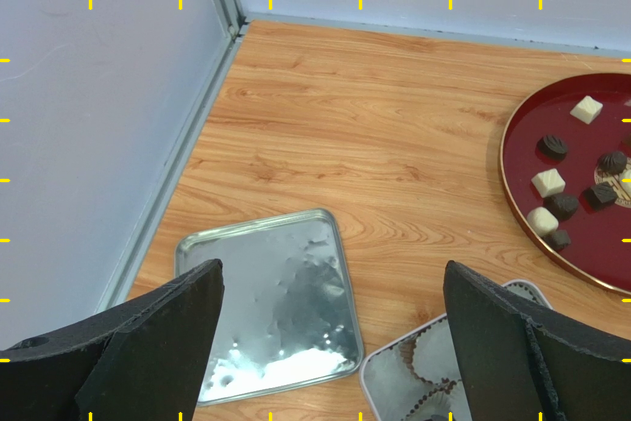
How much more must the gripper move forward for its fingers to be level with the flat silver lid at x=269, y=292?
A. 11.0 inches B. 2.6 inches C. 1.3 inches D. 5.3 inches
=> D
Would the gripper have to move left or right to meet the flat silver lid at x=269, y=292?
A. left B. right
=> A
